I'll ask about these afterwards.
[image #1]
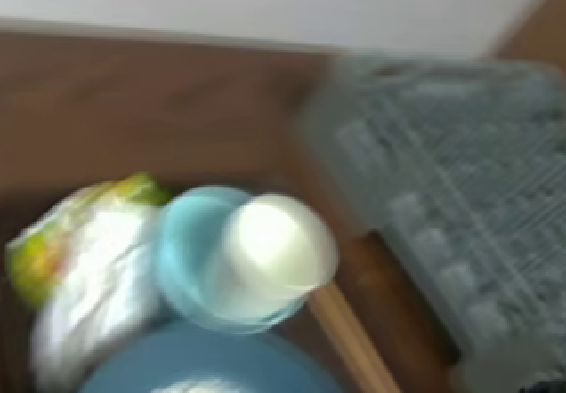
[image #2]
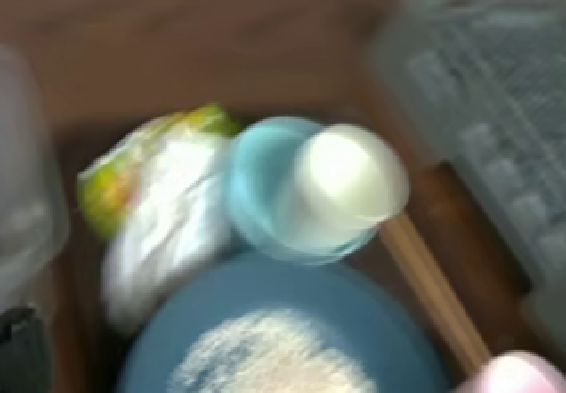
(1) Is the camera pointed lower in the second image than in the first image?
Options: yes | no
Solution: yes
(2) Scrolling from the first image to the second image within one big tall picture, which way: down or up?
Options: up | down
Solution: down
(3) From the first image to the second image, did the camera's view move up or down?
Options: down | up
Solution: down
